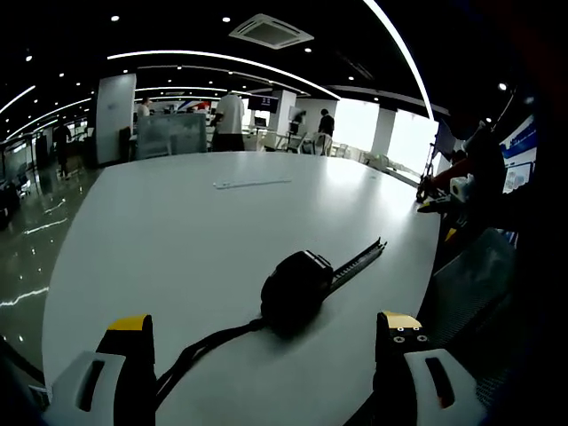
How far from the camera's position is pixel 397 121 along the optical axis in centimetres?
383.4

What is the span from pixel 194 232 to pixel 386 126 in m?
5.683

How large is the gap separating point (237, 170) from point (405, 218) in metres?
0.670

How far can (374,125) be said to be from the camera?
4.374 meters

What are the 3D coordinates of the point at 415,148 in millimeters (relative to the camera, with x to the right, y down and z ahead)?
(3642, -1925, 3601)

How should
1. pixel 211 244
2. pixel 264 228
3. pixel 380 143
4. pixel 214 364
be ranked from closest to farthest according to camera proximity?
pixel 214 364, pixel 211 244, pixel 264 228, pixel 380 143

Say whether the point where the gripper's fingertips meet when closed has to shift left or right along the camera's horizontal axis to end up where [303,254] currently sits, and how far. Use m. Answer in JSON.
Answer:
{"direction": "right", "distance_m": 0.026}

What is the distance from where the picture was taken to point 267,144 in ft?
15.346

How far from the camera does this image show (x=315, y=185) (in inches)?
27.42

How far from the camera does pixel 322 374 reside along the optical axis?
0.152 meters

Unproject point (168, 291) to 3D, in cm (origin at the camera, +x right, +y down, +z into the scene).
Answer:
(-14.4, 9.2, 21.2)

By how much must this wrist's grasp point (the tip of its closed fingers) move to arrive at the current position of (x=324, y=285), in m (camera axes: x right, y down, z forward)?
(0.049, 0.009, 0.076)

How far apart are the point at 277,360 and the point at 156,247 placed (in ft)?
0.849

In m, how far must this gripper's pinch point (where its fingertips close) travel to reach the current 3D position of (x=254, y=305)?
0.122

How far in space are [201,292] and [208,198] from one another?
0.294m

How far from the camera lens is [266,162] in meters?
0.883

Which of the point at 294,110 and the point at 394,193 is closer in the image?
the point at 394,193

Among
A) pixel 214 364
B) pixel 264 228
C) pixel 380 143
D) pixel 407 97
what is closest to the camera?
pixel 214 364

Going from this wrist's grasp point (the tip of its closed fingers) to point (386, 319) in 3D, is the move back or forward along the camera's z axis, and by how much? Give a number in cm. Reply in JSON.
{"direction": "back", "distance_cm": 2.9}

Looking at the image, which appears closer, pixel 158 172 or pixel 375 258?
pixel 375 258

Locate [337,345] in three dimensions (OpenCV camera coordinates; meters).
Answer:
(0.076, 0.150, 0.185)

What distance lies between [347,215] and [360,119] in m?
5.677

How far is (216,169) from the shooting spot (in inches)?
27.23

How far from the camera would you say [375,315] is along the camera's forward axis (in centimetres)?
22.7

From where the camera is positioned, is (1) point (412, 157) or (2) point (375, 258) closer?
(2) point (375, 258)

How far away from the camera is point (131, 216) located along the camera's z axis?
1.093 ft

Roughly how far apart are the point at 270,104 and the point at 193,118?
2.711 meters
